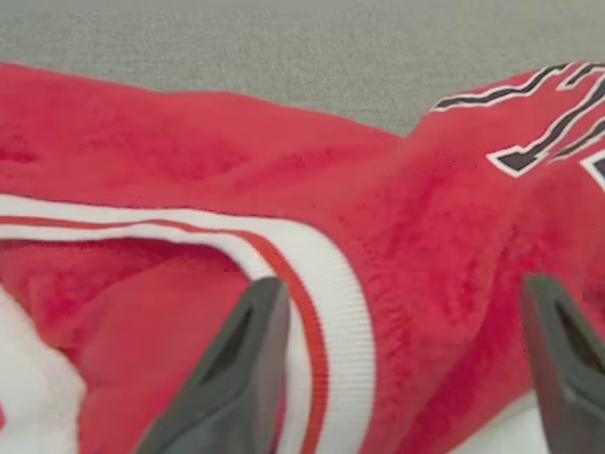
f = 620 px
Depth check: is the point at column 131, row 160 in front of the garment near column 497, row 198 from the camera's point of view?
no
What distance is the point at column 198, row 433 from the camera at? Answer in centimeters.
7.7 centimeters
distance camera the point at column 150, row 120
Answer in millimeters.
195 millimeters
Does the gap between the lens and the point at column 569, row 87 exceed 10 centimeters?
yes
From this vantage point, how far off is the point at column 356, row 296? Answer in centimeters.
11.7 centimeters
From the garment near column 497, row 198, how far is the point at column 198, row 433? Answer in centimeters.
8.4 centimeters
